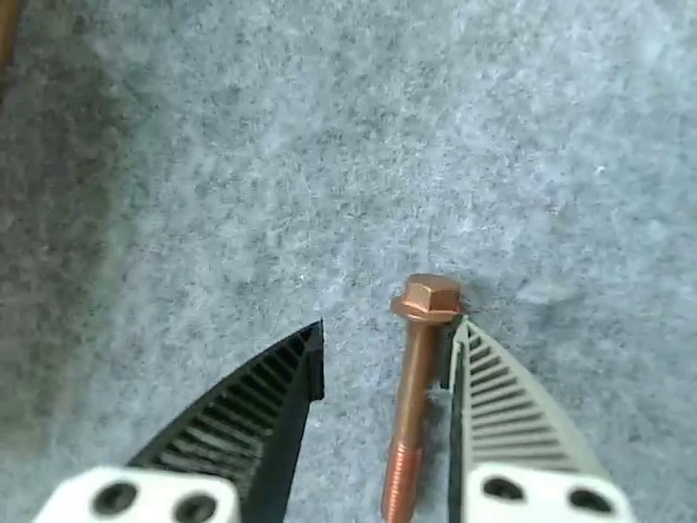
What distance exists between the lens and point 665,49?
119 mm

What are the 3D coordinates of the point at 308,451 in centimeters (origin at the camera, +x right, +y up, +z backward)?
(-1.2, -5.7, -14.8)

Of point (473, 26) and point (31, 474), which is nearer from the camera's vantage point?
point (473, 26)

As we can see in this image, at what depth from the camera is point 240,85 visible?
0.442ft

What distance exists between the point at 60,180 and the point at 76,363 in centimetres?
5.7

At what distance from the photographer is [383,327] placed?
13.9cm

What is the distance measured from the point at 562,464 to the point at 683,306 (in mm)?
73

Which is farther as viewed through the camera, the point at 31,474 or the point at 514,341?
the point at 31,474

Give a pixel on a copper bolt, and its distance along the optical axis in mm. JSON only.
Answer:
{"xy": [415, 381], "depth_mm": 132}

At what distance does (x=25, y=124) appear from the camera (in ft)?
0.478

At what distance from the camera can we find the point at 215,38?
5.27 inches

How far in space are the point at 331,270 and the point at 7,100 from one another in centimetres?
10.9

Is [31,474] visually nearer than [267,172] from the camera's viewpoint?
No

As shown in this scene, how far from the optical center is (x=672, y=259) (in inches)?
4.93

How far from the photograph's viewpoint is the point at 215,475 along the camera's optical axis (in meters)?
0.079

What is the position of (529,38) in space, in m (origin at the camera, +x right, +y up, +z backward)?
(0.045, 0.055, -0.123)

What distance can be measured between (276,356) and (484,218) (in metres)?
0.065

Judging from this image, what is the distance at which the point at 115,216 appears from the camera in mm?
146
